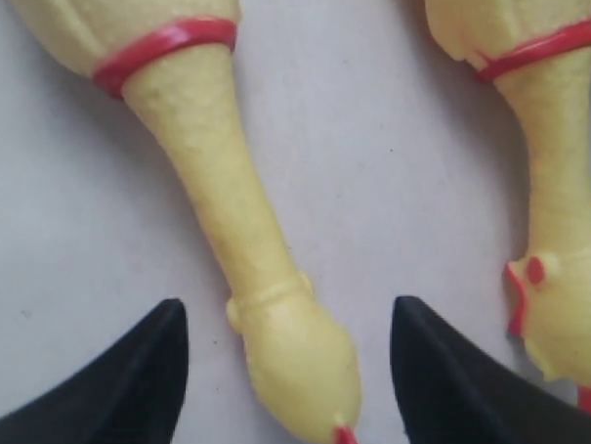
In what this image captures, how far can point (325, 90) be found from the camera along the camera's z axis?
22.0 cm

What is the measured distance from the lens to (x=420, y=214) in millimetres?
232

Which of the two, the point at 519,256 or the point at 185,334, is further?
the point at 519,256

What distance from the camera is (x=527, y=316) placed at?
0.224 metres

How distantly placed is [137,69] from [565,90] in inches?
6.56

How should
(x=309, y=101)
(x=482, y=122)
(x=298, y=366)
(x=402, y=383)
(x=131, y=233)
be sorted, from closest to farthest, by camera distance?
(x=402, y=383) < (x=298, y=366) < (x=131, y=233) < (x=309, y=101) < (x=482, y=122)

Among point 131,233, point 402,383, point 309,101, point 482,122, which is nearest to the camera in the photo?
point 402,383

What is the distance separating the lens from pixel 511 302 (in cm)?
24.4

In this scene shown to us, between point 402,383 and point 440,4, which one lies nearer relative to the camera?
point 402,383

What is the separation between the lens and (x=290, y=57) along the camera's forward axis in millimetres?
215

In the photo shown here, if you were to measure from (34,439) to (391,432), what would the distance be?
18.9cm

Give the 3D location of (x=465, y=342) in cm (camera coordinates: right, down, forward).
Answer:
(3.2, 2.3, 9.3)

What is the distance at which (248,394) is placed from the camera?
20.6 centimetres

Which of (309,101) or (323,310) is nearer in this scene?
(323,310)

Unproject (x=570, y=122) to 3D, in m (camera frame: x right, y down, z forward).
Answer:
(0.114, -0.041, 0.202)

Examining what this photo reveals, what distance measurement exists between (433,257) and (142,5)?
16.5 cm

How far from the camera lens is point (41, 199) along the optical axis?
185 mm

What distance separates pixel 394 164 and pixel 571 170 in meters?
0.074

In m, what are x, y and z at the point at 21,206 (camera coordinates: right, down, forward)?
(-0.104, -0.006, 0.182)

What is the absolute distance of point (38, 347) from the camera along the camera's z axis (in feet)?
0.599

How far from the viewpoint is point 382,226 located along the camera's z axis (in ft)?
0.741

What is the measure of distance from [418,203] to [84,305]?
0.500 feet
